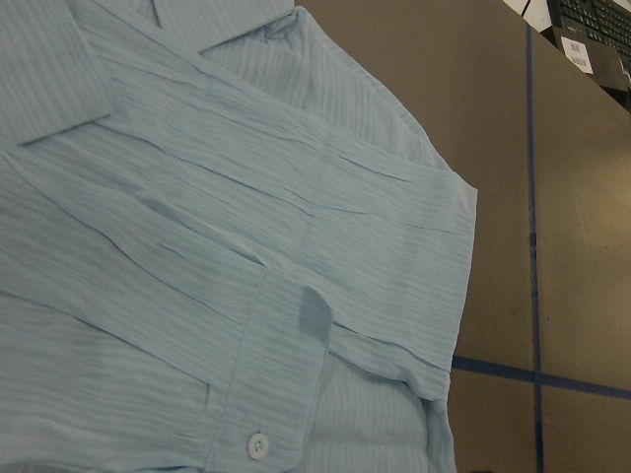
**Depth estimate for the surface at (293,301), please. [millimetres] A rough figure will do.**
~269 millimeters

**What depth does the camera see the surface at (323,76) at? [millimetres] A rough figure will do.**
~327 millimeters

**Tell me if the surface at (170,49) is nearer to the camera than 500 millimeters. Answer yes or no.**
yes

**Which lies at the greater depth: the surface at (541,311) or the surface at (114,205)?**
the surface at (541,311)

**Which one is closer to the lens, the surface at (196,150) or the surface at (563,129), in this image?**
the surface at (196,150)

